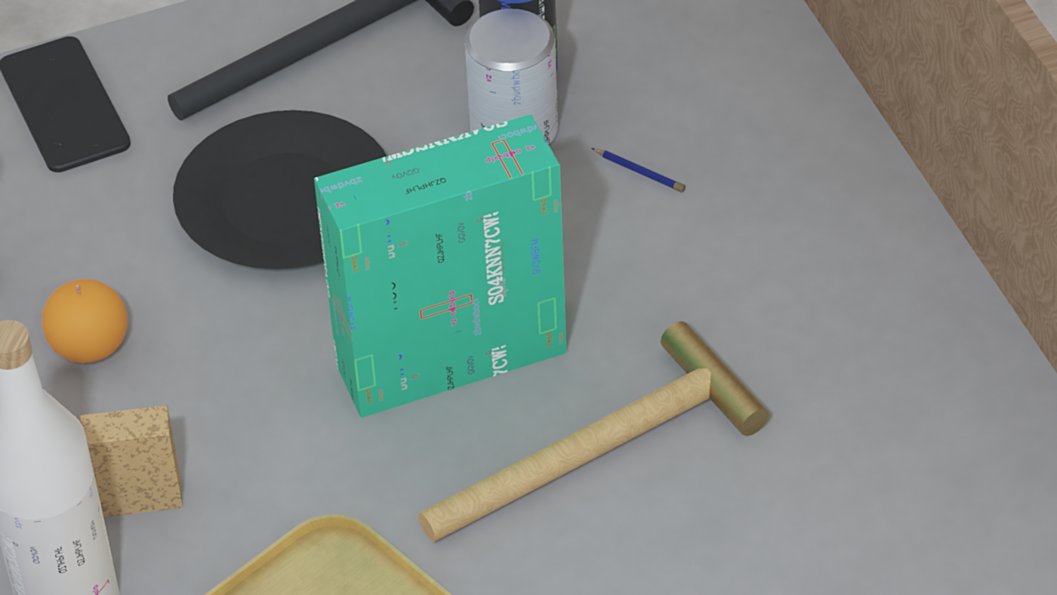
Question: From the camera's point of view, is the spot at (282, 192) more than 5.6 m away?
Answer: no

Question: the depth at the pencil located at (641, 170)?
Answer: 2.61 m

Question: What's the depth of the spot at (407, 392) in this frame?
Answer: 2.45 m

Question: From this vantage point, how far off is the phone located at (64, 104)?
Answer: 2.68 m

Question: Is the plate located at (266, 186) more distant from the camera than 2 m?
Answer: yes

